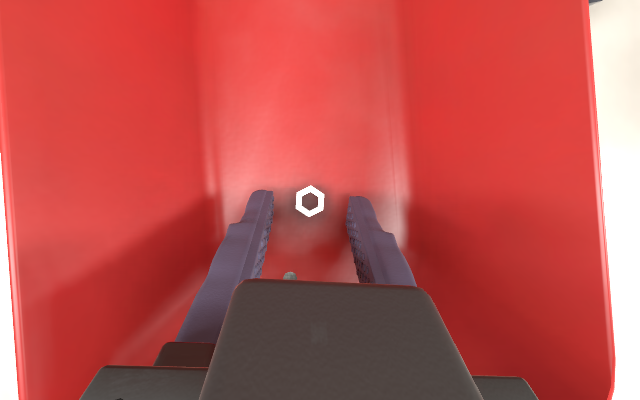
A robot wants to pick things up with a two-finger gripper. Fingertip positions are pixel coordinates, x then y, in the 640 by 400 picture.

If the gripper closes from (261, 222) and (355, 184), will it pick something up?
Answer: Yes

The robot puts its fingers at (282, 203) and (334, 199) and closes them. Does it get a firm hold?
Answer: Yes

